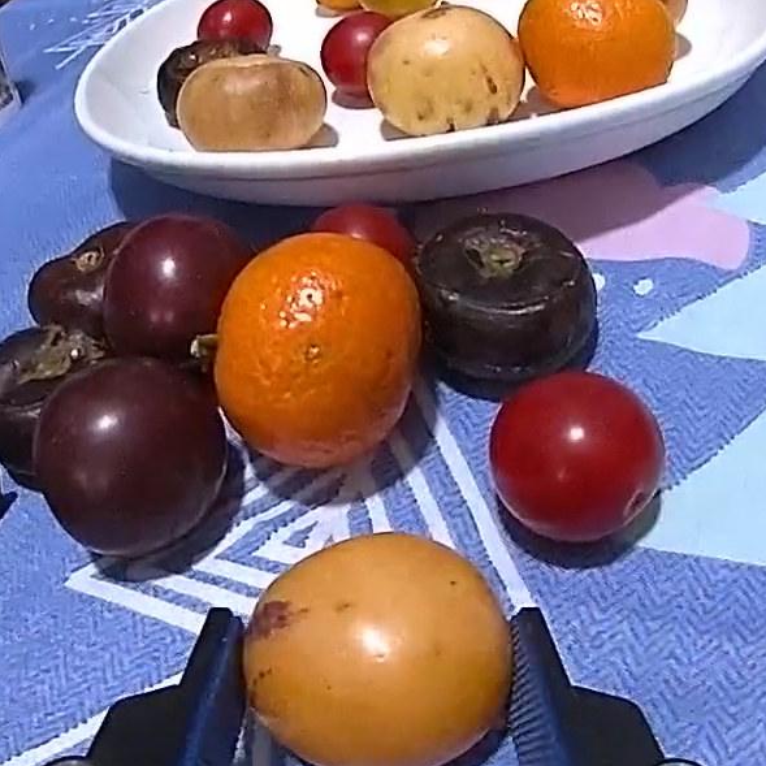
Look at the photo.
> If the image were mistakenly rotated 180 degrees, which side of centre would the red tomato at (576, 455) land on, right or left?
left
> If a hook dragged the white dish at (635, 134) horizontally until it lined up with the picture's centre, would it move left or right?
left
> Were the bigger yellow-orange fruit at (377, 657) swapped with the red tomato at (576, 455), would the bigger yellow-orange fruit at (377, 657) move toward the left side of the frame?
no
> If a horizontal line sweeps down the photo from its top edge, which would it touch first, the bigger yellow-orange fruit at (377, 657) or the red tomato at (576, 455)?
the red tomato
